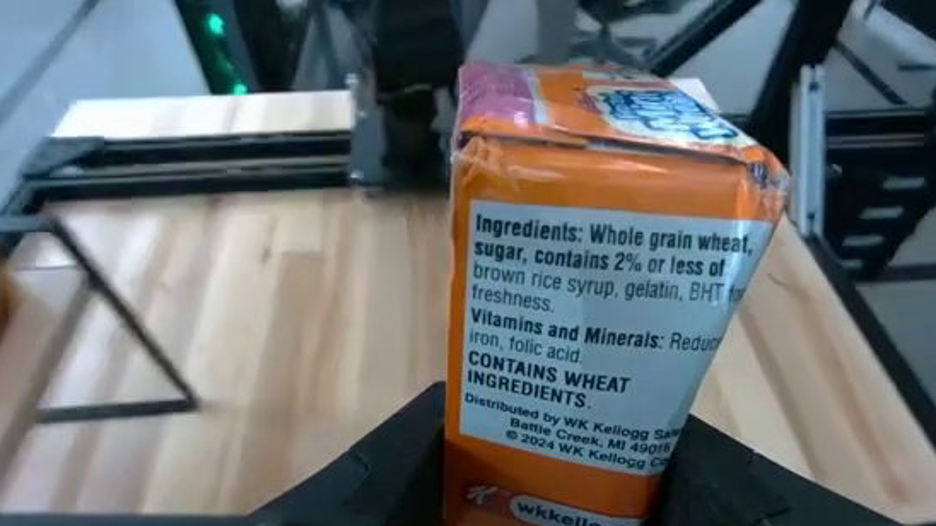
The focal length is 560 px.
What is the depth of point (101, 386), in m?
0.410
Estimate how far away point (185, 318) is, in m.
0.452
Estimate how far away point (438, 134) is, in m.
0.531
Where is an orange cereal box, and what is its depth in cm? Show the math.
Pixel: (598, 325)
Edges: (448, 338), (718, 346)
Apparent size = sqrt((718 - 448)**2 + (346 - 338)**2) = 270 px
Actual size ~ 3.4 cm
Depth = focal length * actual size / apparent size = 560 * 3.4 / 270 = 7.1 cm
